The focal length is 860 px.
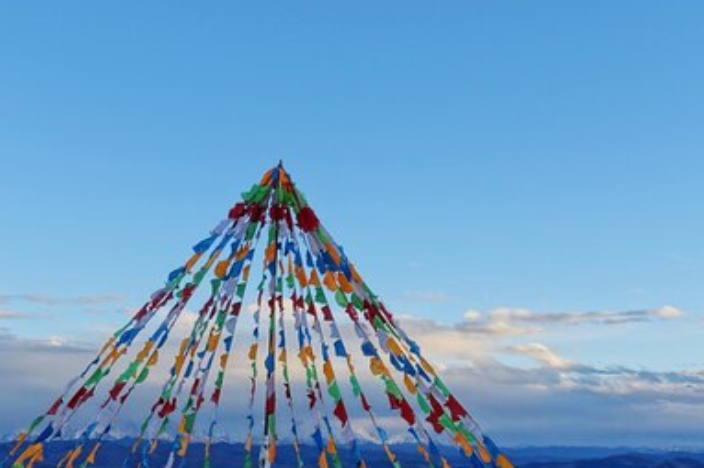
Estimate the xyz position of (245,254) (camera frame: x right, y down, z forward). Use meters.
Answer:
(-2.41, 0.48, 19.78)

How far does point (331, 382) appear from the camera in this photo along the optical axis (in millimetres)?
18713

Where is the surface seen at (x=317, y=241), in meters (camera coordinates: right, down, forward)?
(-0.78, 0.18, 19.67)

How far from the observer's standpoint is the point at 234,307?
65.5 feet

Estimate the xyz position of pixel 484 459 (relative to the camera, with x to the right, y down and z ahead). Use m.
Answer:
(2.76, 4.73, 17.55)

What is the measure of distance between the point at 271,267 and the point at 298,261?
2.21 feet

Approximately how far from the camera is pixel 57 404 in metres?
18.8

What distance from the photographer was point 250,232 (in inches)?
782

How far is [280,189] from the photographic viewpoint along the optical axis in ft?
65.2

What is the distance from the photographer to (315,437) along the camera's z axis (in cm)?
1989

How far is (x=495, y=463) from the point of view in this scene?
17677 mm

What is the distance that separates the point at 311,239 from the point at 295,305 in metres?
1.59

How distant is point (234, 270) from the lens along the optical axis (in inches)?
778

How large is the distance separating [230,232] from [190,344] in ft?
8.87

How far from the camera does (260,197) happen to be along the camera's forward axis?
19.8 meters
